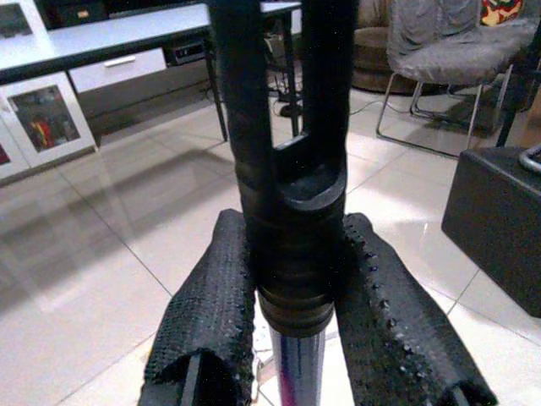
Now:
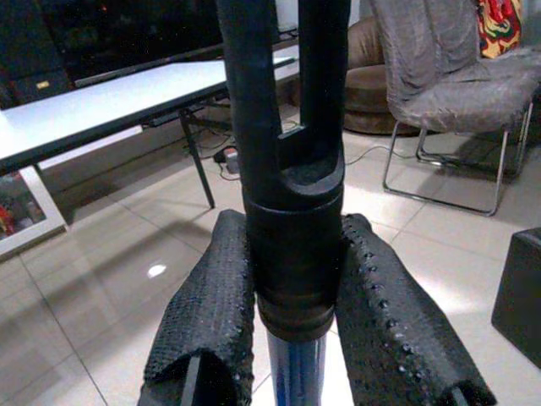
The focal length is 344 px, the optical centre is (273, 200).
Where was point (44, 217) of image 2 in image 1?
[78, 136]
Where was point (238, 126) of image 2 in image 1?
on the gripper
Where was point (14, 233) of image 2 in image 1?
[52, 147]
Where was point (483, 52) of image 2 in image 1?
[482, 19]
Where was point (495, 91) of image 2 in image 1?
[480, 51]
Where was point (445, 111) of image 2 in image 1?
[433, 64]
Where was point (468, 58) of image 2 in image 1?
[468, 24]
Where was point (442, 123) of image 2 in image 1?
[430, 75]
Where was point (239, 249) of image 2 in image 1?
on the gripper
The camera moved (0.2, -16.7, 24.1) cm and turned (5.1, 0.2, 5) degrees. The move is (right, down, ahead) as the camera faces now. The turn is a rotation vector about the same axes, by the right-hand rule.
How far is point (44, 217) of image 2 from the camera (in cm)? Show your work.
In image 1: (78, 136)
Lens distortion: small
With the camera's turn undone = (78, 136) rotated by (-5.1, -0.2, -5) degrees = (75, 184)
Shift in y = 184 - 217 = -33 px
Pixels from centre = 184 - 200 = -16 px
Depth = (focal length * move down - pixels from centre * move ahead) / shift = (344 * (-16.7) - (-16) * 24.1) / (-33) = (-5744.8 - (-385.6)) / (-33) = -5359.2 / (-33) = 162.4 cm
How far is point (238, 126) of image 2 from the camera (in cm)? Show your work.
In image 1: it moves with the camera, so can't triangulate
Estimated depth ≈ 6.7 cm
